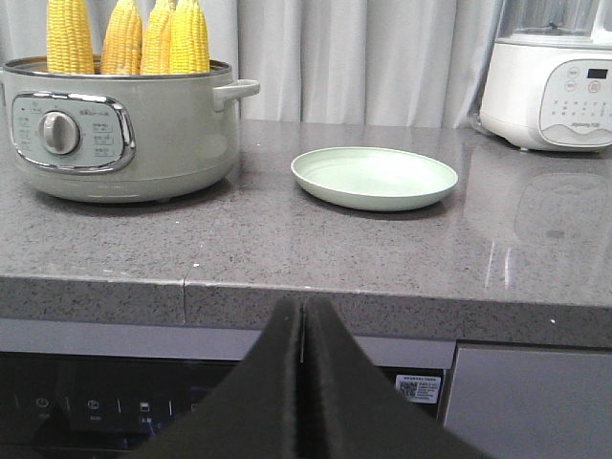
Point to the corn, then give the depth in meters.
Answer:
(130, 38), 0.594 meters

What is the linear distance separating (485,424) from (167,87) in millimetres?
428

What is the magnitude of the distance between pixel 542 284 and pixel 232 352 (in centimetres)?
26.4

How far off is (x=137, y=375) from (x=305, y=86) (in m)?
0.68

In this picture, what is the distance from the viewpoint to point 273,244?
0.44 meters

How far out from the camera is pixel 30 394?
43.6cm

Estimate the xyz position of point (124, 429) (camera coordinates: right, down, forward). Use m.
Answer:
(-0.168, 0.202, 0.452)

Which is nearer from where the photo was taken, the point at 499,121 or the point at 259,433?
the point at 259,433

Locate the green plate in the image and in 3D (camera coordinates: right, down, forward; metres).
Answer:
[373,177], at (0.090, -0.050, 0.616)

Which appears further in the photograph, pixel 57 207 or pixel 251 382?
pixel 57 207

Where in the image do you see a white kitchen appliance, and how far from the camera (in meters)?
(550, 89), 0.719 meters

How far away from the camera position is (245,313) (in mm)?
381

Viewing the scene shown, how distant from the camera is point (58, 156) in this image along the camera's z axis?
0.45 m

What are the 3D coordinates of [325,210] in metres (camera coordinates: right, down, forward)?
(0.024, -0.005, 0.519)

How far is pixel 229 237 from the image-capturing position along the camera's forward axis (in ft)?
1.47

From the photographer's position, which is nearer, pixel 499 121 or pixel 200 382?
pixel 200 382

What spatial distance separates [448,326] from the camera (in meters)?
0.38

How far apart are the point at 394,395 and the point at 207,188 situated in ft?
1.68

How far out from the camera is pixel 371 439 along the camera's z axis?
0.06m

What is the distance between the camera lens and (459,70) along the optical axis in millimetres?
923
